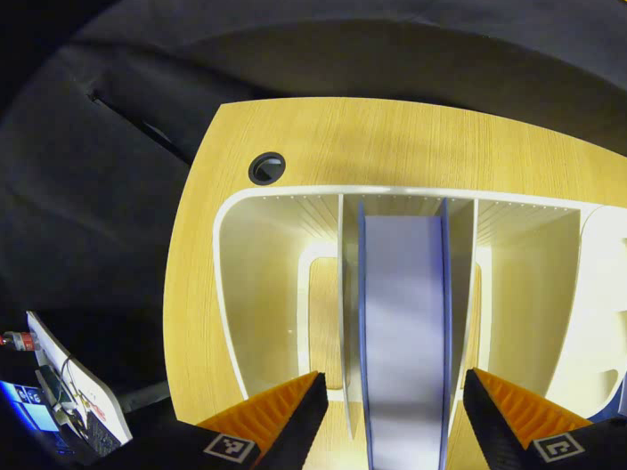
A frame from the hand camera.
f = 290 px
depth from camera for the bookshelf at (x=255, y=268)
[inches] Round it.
approximately 9 in
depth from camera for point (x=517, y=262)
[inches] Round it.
approximately 9 in
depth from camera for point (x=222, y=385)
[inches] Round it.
approximately 14 in
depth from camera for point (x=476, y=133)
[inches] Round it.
approximately 14 in
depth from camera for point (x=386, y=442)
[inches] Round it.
approximately 4 in
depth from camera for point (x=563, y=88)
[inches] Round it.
approximately 8 in
